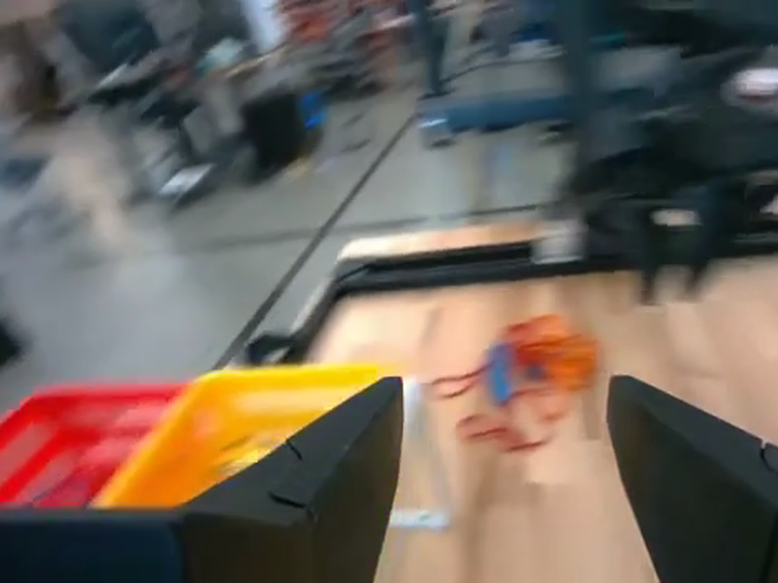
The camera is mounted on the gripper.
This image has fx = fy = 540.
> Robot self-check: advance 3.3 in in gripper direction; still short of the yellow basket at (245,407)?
yes
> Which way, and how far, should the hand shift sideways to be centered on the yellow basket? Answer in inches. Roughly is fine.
5 in to the left
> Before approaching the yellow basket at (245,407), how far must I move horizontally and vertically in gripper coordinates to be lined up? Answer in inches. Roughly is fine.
5 in to the left and 4 in down
